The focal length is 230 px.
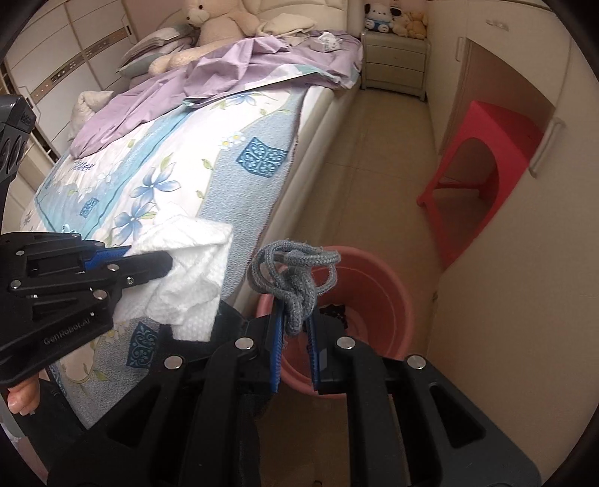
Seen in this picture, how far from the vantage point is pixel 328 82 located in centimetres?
61.1

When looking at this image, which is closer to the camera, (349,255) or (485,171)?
(349,255)

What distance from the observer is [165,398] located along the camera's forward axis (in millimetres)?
49

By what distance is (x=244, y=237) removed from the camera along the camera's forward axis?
395 mm

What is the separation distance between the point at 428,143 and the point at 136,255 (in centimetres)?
121.8

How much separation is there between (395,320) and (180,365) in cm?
40.0

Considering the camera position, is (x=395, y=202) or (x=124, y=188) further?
(x=395, y=202)

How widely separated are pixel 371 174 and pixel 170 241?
2.891 ft

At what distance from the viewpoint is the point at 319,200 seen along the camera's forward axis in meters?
0.835

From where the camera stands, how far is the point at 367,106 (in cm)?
114.1

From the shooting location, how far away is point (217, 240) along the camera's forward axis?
141 millimetres

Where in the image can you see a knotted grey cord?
[296,266]

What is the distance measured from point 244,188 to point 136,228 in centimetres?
22.5

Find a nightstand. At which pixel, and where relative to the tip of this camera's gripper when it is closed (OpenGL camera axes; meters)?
[393,64], offset (0.617, 1.145, -0.890)

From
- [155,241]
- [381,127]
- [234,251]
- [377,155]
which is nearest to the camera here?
[155,241]

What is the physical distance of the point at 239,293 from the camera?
1.236 ft

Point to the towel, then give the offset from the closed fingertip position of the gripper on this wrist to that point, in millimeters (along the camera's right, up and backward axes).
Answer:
(187, 274), offset (-68, 17, -3)

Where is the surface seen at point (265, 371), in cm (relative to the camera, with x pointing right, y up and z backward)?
(-1.0, -4.5, -7.1)

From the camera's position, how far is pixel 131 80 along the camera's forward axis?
1.137 meters

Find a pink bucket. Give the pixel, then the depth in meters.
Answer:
(374,300), 0.461 meters

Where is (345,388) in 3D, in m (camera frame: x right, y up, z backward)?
(0.017, -0.050, -0.066)
